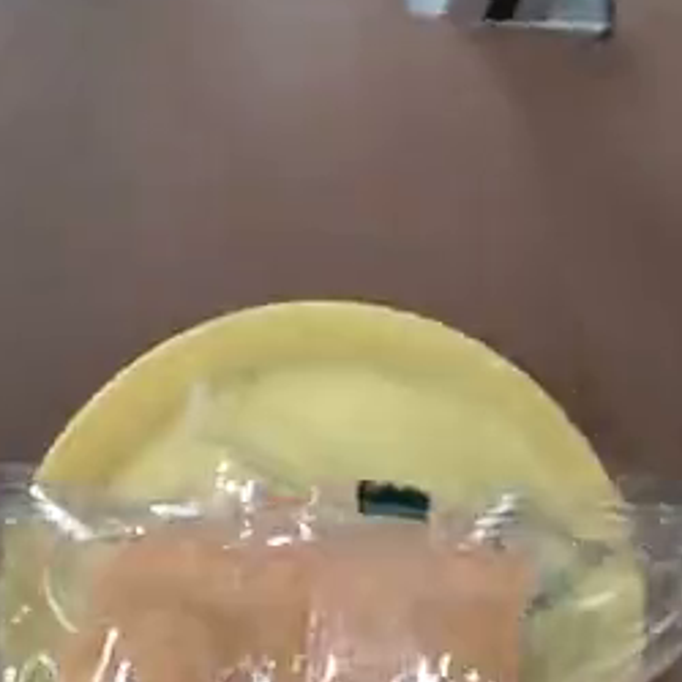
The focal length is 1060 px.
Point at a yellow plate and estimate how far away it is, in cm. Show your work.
Position in the image: (320, 391)
Edges: (98, 392), (567, 418)
Apparent size = sqrt((567 - 98)^2 + (418 - 392)^2) = 470 px
Physical size ≈ 14.1 cm
Distance = focal length * physical size / apparent size = 1060 * 14.1 / 470 = 31.8 cm
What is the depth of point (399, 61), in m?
0.376
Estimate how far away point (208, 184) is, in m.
0.357
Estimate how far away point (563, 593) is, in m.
0.181
